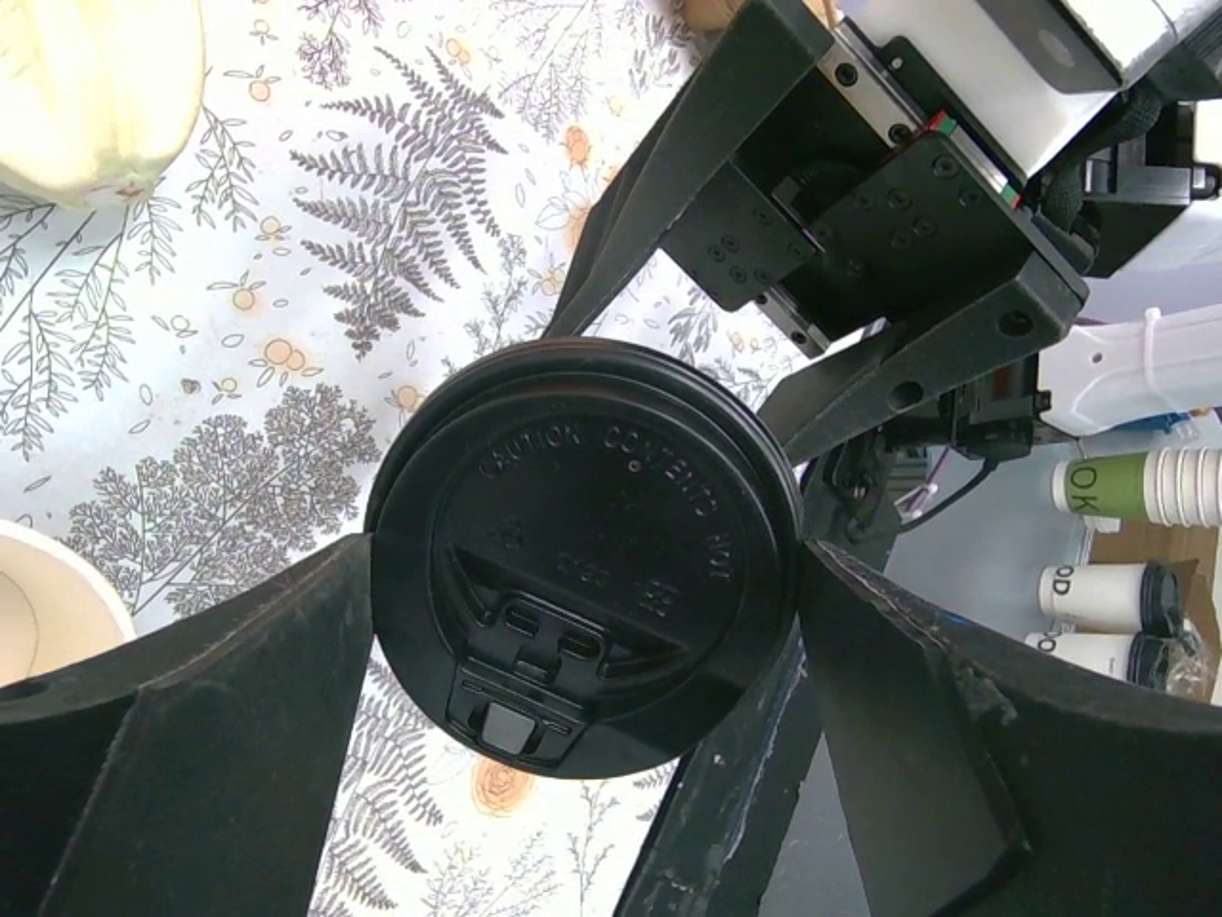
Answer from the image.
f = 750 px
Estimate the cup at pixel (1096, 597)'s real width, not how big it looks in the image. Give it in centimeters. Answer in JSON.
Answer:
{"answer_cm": 7.6}
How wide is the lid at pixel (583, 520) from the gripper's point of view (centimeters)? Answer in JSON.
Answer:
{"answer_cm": 8.0}
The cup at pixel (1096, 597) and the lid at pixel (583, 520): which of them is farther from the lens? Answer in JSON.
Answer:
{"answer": "cup"}
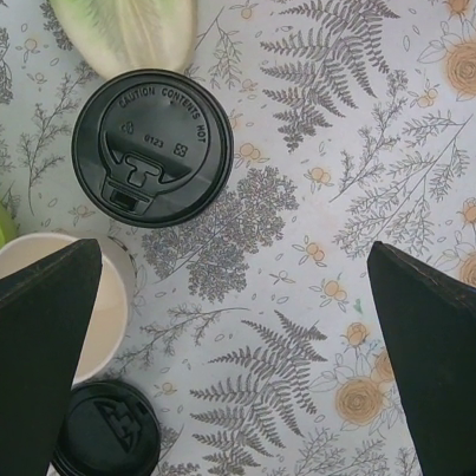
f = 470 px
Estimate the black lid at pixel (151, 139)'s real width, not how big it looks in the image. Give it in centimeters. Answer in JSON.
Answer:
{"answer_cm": 8.6}
